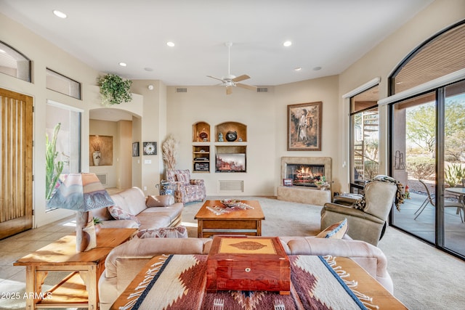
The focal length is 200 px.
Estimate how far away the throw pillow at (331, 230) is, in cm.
169.5
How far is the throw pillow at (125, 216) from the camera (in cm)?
251.0
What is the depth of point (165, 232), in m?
1.571
